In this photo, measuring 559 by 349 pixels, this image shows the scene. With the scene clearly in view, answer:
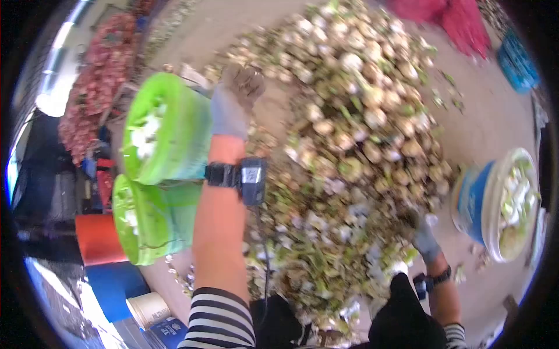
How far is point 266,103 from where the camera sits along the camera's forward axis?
25.01 inches

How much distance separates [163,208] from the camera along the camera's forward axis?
17.15 inches

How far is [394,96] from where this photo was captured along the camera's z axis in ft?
1.16

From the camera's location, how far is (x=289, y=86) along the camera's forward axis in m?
0.59

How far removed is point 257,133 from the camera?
2.027 feet

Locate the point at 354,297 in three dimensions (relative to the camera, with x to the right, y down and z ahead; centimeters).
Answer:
(23.5, 41.7, 43.0)

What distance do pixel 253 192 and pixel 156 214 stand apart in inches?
14.05

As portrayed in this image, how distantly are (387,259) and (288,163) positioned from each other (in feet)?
1.38

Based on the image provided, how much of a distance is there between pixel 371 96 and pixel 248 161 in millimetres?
325

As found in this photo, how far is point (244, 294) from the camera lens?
0.21 meters

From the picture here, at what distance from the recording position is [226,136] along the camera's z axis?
26.1 centimetres

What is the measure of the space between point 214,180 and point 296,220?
321mm

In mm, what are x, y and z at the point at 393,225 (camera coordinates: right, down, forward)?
(306, 155, 400)

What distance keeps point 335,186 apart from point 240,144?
1.099 feet

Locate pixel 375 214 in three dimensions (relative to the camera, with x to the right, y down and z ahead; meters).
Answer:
(0.262, 0.128, 0.435)

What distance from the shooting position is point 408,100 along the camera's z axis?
0.36 meters

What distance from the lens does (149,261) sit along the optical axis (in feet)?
1.22

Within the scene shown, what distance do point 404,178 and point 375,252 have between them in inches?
8.02
